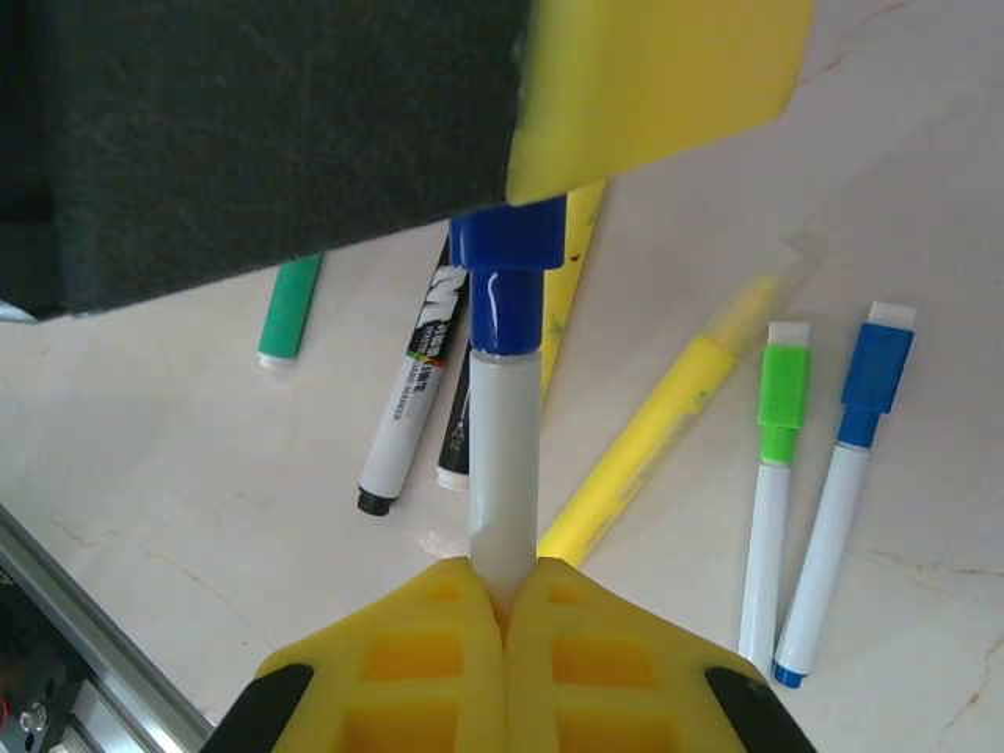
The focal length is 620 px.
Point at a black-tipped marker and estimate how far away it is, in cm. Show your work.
Pixel: (411, 392)
Endpoints: (400, 372), (439, 385)
Apparent size = √((439 - 400)² + (385 - 372)²) = 41 px
Actual size ≈ 1.5 cm
Distance = focal length × actual size / apparent size = 620 × 1.5 / 41 = 22.7 cm
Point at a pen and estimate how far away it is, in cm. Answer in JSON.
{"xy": [505, 455], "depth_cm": 8.0}
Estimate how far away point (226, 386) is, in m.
0.293
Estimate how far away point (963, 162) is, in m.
0.173
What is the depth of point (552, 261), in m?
0.072
